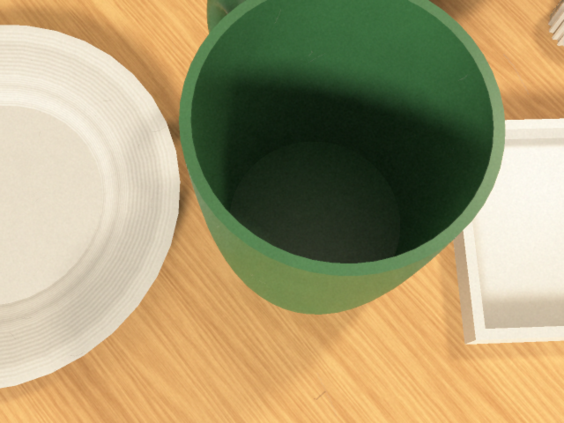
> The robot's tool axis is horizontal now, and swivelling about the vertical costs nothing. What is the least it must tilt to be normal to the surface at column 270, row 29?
approx. 0 degrees
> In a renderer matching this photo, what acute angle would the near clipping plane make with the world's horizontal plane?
approx. 17 degrees
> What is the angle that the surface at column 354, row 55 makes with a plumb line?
approx. 1 degree
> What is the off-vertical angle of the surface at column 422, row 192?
approx. 5 degrees
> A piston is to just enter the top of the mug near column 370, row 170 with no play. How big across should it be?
approx. 91 millimetres
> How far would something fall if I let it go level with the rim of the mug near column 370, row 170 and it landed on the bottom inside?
approx. 116 millimetres
